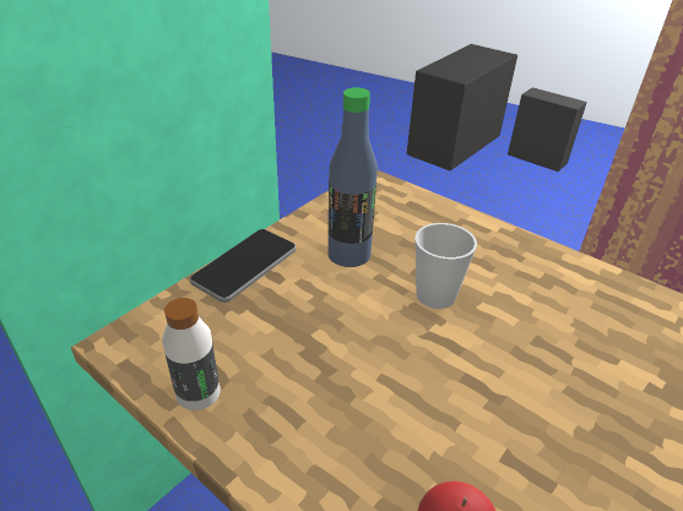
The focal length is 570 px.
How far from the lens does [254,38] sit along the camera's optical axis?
0.98 m

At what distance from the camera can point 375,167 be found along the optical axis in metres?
0.70

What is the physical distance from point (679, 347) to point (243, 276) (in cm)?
52.3

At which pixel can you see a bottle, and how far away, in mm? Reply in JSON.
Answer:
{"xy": [190, 355], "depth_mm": 525}

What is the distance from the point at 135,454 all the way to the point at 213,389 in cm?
75.1

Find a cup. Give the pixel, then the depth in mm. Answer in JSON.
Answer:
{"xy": [440, 271], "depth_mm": 662}

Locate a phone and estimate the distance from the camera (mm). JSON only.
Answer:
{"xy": [242, 265], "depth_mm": 751}

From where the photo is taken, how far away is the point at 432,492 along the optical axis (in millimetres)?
463

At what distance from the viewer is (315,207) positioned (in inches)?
34.68

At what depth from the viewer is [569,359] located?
0.65 m

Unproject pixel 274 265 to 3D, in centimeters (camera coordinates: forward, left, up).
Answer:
(75.8, 9.2, -1.3)

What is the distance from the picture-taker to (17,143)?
730 millimetres

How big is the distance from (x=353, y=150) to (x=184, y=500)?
1.05 meters

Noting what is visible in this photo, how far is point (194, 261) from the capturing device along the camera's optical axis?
42.90 inches

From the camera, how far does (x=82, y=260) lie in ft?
2.90

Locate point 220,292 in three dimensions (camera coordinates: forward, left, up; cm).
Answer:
(70.7, 15.5, -4.7)
